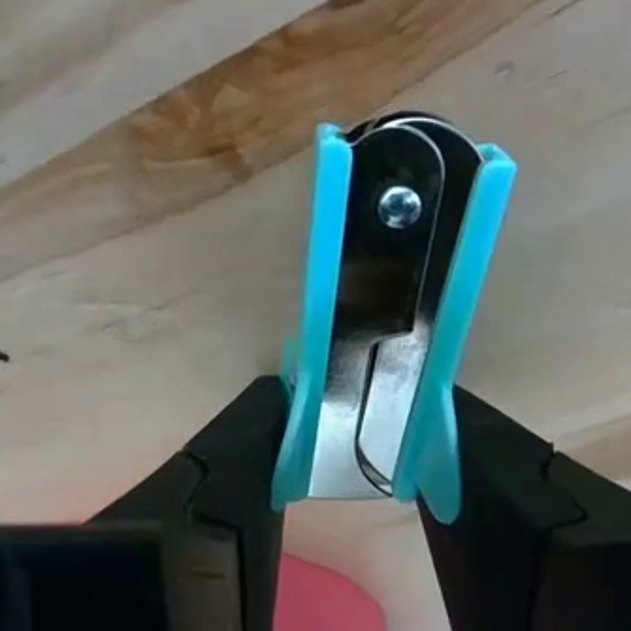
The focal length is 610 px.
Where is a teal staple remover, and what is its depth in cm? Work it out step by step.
Pixel: (415, 185)
Opposite edges: (302, 304), (470, 327)
Size in the image = √((470 − 302)² + (327 − 304)²) = 170 px
Physical size ≈ 2.2 cm
Distance from the camera = focal length × physical size ÷ size in the image = 610 × 2.2 ÷ 170 = 7.9 cm
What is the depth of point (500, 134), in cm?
8.0
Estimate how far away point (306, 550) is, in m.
0.133
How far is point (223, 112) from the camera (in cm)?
7.8
